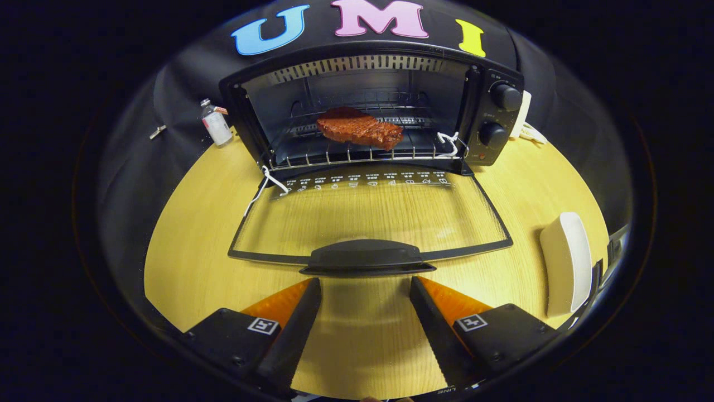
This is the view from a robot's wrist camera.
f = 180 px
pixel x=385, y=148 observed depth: 20 centimeters
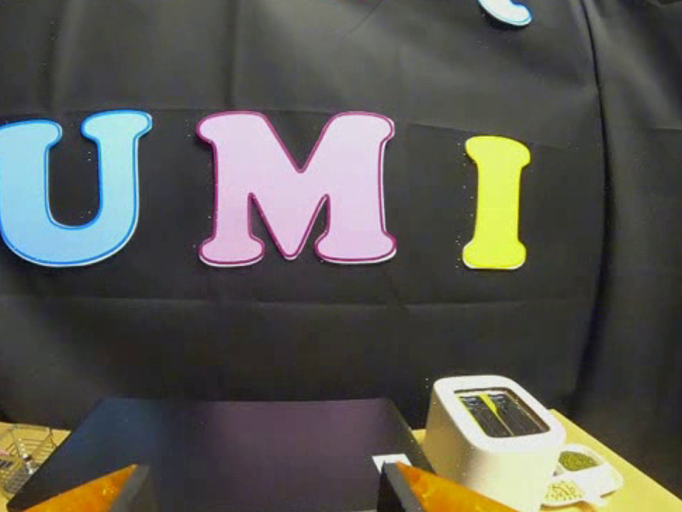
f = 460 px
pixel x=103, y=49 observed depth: 68 centimeters
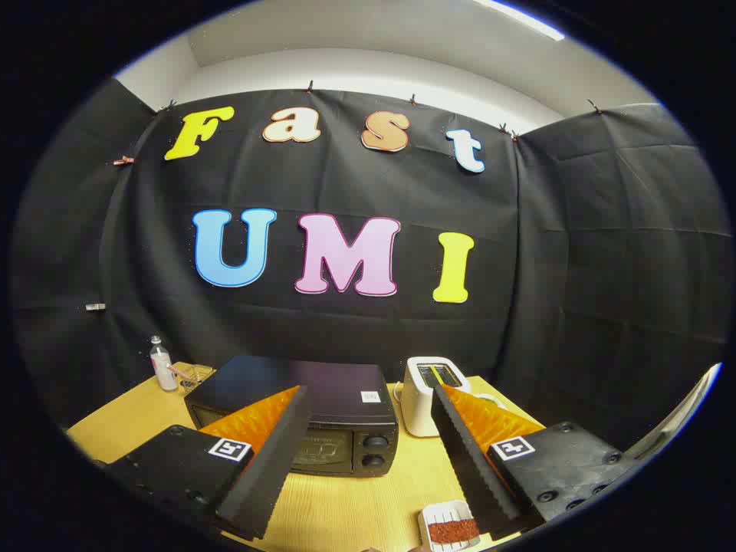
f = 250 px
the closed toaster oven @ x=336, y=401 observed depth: 33 centimeters
